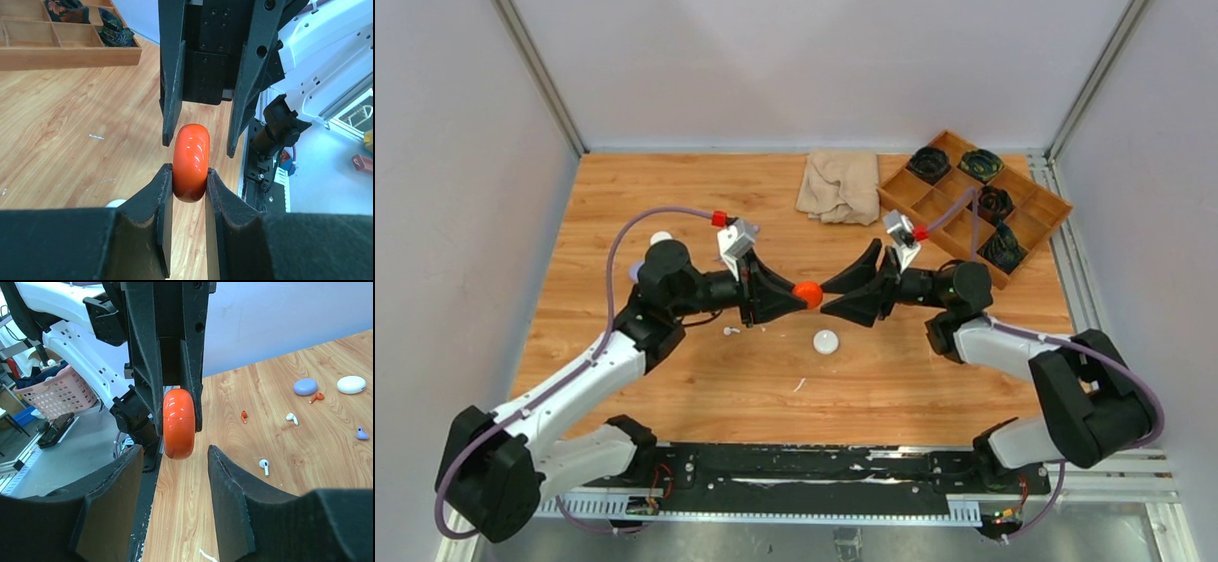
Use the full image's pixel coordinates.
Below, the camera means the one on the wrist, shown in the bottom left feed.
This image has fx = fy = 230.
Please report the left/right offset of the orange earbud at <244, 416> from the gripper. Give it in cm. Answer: right by 14.6cm
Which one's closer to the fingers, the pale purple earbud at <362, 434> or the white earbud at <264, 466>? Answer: the white earbud
